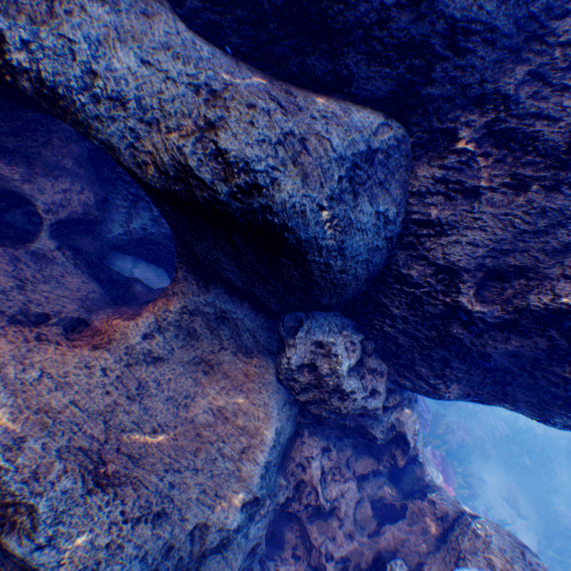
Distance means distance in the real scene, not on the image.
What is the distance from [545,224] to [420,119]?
140cm

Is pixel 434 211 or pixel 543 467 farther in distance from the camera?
pixel 543 467

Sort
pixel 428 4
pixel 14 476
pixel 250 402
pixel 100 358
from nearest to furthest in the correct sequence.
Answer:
1. pixel 428 4
2. pixel 14 476
3. pixel 100 358
4. pixel 250 402

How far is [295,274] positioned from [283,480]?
9.35 feet

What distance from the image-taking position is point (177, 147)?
192 centimetres

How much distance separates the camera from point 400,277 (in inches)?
117

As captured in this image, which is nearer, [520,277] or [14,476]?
[14,476]

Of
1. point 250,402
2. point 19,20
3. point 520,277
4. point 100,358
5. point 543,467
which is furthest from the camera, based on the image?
point 543,467

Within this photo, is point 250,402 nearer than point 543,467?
Yes

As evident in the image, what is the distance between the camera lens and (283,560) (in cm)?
391

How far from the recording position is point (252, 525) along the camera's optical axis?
324 cm

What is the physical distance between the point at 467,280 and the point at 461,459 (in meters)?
11.0

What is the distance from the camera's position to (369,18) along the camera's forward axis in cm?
212

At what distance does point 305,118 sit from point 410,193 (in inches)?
47.4

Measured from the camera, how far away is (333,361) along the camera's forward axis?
3117 millimetres

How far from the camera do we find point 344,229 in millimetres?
2346

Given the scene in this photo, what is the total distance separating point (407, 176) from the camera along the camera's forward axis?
2643 millimetres

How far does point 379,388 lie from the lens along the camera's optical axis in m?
3.44

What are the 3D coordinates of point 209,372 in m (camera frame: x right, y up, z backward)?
(-0.98, -1.11, -3.65)

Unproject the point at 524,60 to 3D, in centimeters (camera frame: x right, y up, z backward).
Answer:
(184, 174, -221)

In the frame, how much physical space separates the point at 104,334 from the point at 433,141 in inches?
155

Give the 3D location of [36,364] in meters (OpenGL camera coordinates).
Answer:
(-2.39, -0.76, -2.73)

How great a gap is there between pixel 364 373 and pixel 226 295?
1.90 m
